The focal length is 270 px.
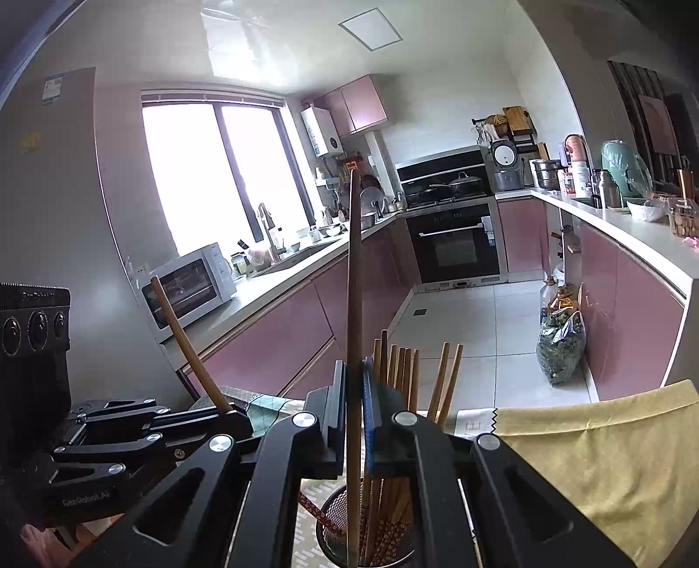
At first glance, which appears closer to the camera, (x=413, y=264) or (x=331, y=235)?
(x=331, y=235)

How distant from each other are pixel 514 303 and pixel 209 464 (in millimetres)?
2203

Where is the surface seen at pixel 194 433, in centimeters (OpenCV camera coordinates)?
(-7.4, 6.2, 10.1)

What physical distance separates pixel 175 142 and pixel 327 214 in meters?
1.461

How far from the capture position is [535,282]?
1958 millimetres

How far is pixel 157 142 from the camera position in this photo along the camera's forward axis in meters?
1.109

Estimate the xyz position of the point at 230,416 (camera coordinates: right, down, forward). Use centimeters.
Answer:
(-5.8, 5.5, 11.2)

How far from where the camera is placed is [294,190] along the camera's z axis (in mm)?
2314

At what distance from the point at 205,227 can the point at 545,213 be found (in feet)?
7.783

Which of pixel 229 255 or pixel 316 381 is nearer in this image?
pixel 316 381

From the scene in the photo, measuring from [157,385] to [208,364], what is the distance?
0.227m

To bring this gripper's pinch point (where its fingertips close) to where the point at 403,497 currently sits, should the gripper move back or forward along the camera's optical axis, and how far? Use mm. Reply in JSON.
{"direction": "forward", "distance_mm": 29}

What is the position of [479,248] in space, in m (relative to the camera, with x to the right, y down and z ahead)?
(1.129, -0.475, 2.127)

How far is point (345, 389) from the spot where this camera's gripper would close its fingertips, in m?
0.030

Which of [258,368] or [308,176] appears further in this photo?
[308,176]

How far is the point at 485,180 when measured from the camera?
2077mm

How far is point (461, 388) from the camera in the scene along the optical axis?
51.16 inches

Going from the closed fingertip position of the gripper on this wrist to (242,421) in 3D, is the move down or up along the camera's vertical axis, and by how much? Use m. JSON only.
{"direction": "down", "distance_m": 0.022}

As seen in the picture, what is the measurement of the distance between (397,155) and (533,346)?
7.495 ft

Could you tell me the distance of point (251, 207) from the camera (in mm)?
1813

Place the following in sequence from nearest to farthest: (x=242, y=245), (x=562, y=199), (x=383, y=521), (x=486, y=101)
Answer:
(x=383, y=521) < (x=562, y=199) < (x=242, y=245) < (x=486, y=101)

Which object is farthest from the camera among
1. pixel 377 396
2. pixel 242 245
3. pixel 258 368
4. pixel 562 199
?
pixel 242 245

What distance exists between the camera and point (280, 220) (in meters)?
2.150

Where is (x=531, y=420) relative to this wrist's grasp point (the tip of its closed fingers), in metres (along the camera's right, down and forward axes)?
(0.224, 0.110, 0.126)

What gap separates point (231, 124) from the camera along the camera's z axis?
163.9cm

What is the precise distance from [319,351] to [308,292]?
28.2 centimetres

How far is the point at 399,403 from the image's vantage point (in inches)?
3.55
